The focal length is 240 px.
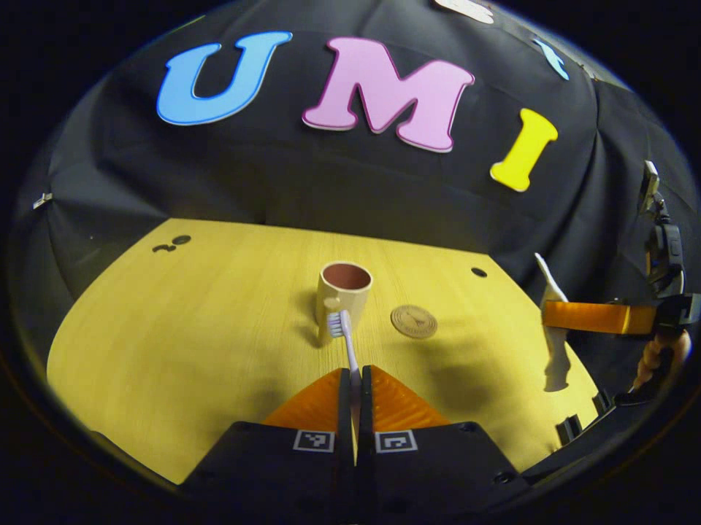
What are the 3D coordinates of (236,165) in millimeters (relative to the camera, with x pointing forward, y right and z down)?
(476, -279, -268)

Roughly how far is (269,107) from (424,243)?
608 millimetres

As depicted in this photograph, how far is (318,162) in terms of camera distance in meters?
0.503

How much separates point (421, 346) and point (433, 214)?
443 millimetres

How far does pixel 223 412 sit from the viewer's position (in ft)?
0.619

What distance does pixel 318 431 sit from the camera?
0.202 feet

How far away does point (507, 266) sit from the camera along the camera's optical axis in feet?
2.597

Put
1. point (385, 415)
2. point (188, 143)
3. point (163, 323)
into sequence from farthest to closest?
point (188, 143), point (163, 323), point (385, 415)

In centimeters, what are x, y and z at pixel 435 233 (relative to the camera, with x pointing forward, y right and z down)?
(67.9, 26.0, -10.2)

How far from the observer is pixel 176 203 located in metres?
0.514

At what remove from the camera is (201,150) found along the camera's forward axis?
41.9 centimetres

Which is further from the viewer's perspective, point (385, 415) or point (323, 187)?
point (323, 187)

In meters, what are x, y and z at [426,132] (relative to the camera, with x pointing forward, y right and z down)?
(0.461, 0.179, -0.359)

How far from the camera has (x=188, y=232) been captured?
51.6cm

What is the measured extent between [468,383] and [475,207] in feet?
1.860

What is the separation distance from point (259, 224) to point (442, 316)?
534 mm

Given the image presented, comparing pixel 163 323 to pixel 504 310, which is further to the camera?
pixel 504 310

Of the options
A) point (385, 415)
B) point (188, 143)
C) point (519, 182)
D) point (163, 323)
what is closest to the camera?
point (385, 415)

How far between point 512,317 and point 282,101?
30.29 inches

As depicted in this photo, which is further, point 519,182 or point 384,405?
point 519,182

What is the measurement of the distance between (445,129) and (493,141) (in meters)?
0.159

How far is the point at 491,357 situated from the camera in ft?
1.087

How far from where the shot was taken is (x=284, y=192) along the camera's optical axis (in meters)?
0.553
